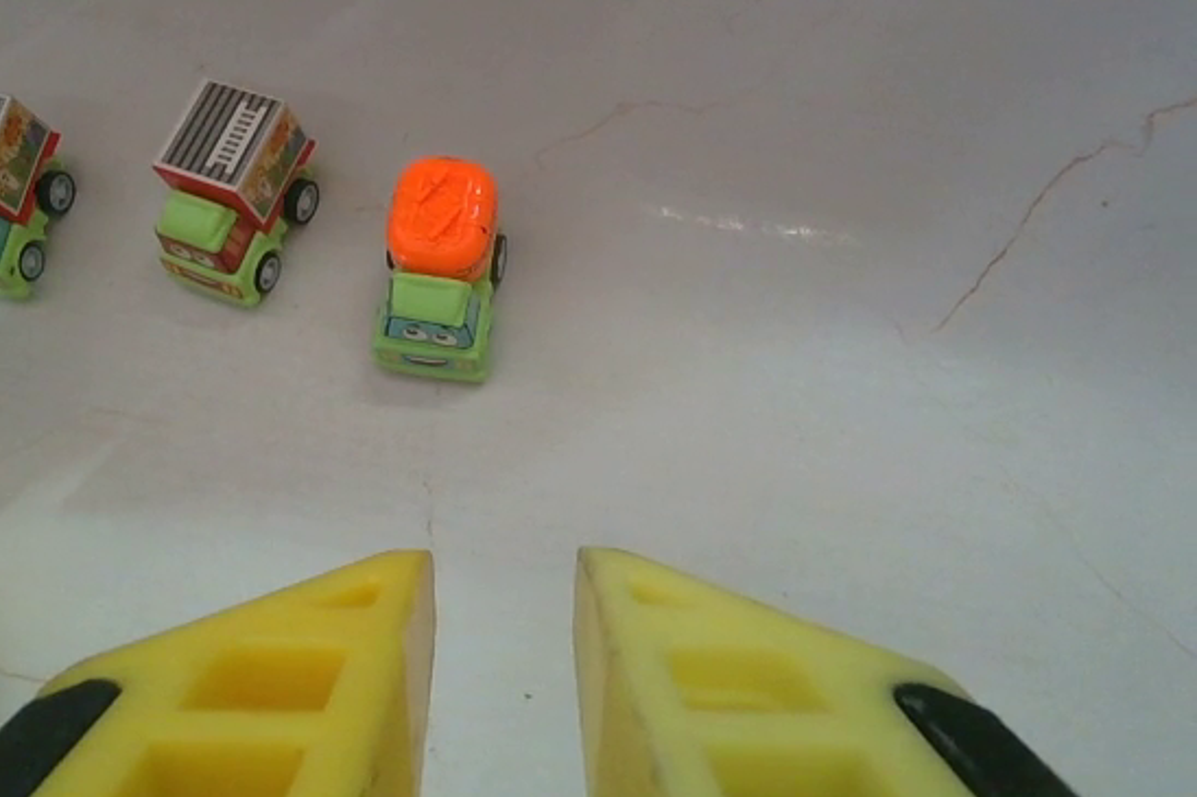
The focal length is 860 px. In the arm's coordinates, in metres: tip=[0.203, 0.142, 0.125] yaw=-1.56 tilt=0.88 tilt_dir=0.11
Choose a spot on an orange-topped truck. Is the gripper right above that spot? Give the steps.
Orange-topped truck: at (440, 276)
Where the gripper would land: (560, 627)
Offset right in the image ≈ -0.025 m
Offset up in the image ≈ 0.076 m
Image right, in the arm's axes = (cos(yaw), sin(yaw)) = (cos(-1.56), sin(-1.56)) = (0.011, -1.000)
Image up, in the arm's axes = (-sin(yaw), cos(yaw)) = (1.000, 0.011)
Move = offset right · image right + offset up · image up = -0.025 · (0.011, -1.000) + 0.076 · (1.000, 0.011) = (0.076, 0.026) m
Goal = tip + move = (0.203, 0.142) + (0.076, 0.026) = (0.279, 0.168) m
Length of the move = √(0.076² + 0.026²) = 0.080 m
Lined up (within 0.02 m)? 0.080 ≥ 0.02, so no
